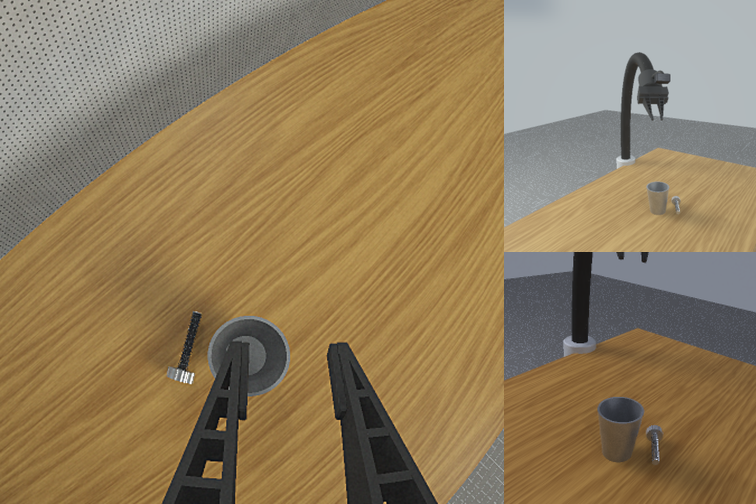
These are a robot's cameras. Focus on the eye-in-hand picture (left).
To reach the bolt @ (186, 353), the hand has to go left.
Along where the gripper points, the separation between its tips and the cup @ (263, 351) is 17.9 cm.
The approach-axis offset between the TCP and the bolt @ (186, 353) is 16.2 cm.
